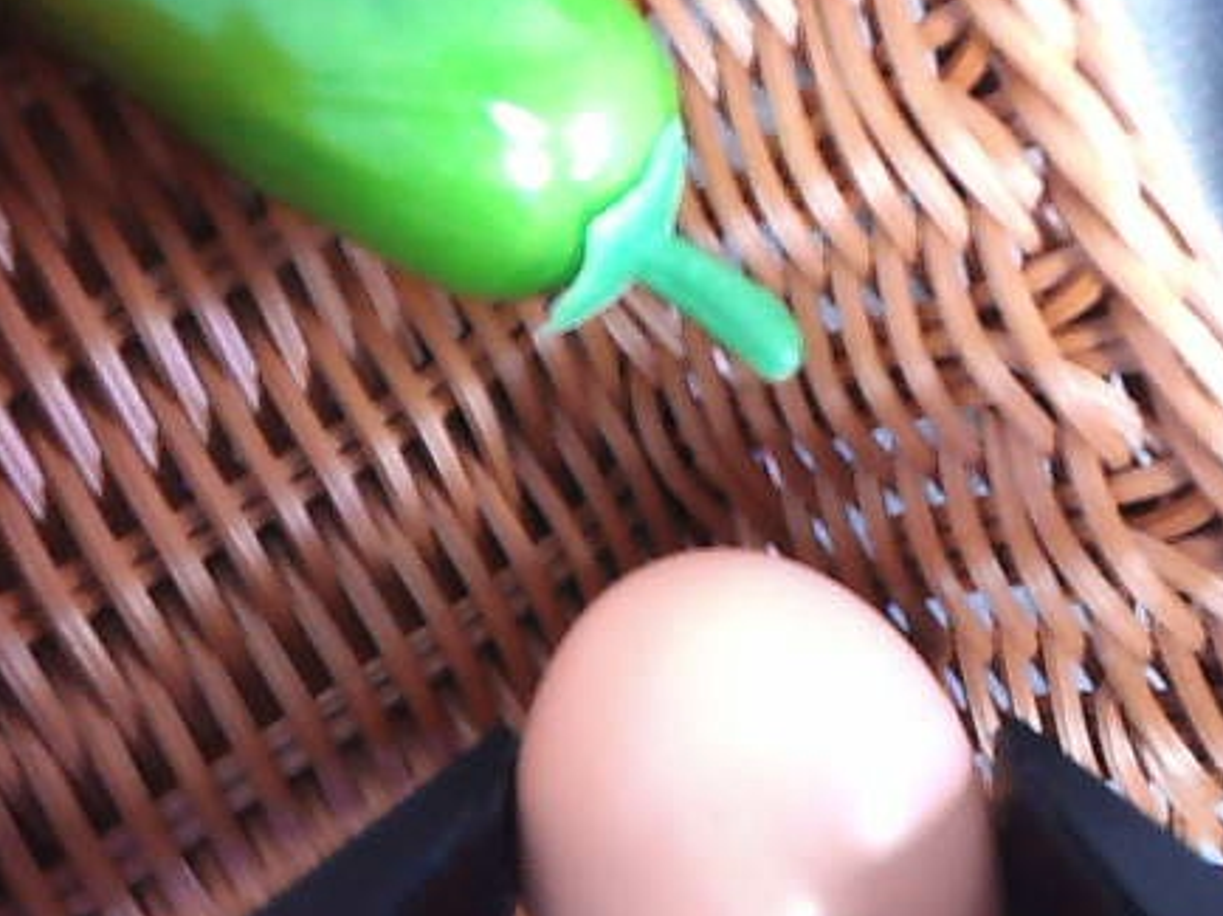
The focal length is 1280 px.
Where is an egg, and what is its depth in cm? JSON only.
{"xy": [762, 872], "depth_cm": 9.5}
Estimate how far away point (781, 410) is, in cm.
13.5
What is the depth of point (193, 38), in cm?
10.0
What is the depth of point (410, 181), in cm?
10.3
